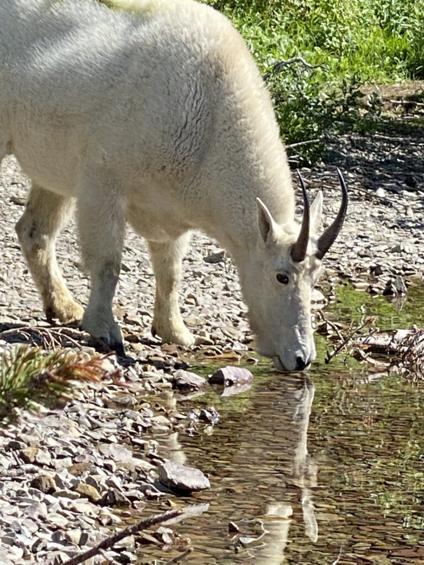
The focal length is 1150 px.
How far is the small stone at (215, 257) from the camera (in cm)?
1053.1
